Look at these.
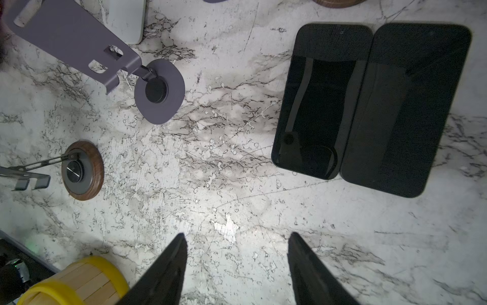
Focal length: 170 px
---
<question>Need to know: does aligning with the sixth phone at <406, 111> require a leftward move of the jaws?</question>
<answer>no</answer>
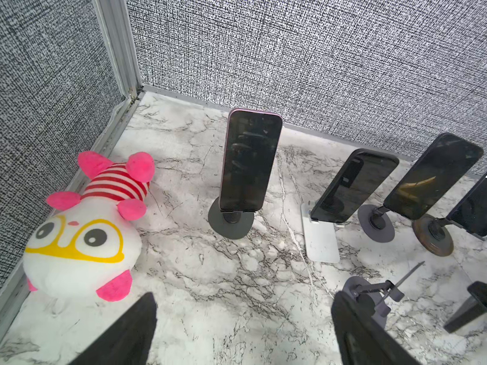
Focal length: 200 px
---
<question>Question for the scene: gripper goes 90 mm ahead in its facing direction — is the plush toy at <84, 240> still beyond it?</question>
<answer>yes</answer>
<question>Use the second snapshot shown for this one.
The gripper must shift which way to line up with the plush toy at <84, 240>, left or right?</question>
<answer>left</answer>
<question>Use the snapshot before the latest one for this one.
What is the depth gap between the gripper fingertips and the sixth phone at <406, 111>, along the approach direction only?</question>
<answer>92 mm</answer>
